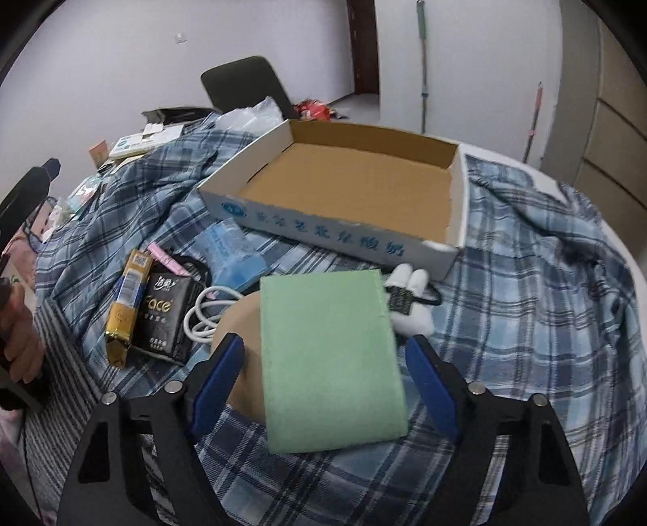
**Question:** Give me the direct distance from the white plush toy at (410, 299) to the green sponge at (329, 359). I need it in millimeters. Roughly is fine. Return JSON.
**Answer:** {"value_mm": 59}

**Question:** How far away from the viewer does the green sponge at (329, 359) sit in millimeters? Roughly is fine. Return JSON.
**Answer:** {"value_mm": 114}

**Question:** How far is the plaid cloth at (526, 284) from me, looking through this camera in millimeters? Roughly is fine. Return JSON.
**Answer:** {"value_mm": 156}

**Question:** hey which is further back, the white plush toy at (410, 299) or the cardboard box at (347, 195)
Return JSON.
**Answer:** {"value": "cardboard box"}

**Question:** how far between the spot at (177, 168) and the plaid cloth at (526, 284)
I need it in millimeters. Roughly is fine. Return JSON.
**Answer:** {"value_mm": 449}

